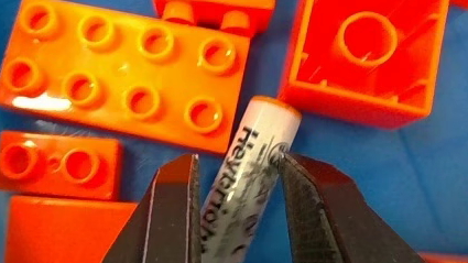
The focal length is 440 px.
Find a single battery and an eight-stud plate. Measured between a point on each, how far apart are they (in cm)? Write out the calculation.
Single battery: pixel (247, 195), depth ≈ 10.4 cm
Eight-stud plate: pixel (122, 73), depth ≈ 11.1 cm
Gap in the image plane ≈ 4.3 cm
Depth gap = 11.1 − 10.4 = 0.7 cm
Straight-line distance = √(gap in the image plane² + depth gap²) = √(4.3² + 0.7²) = 4.4 cm
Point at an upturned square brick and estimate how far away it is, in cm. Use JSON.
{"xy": [366, 40], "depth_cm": 10.8}
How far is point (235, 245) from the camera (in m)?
0.104
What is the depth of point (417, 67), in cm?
10.2
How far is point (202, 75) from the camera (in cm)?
11.0
